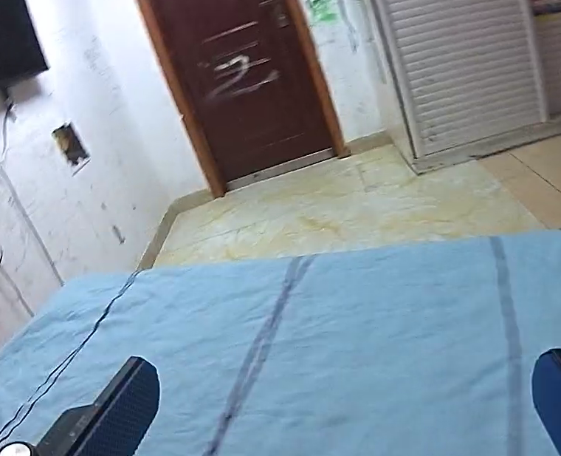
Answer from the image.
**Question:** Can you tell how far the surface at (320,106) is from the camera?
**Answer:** 2.7 meters

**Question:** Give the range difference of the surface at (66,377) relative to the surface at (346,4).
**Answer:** -1.9 meters

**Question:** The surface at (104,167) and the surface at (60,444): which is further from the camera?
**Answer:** The surface at (104,167)

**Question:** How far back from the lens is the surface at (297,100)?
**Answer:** 2.7 meters

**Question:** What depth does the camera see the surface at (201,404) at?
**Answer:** 0.3 meters

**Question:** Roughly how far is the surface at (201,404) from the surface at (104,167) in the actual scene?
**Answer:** 2.2 meters

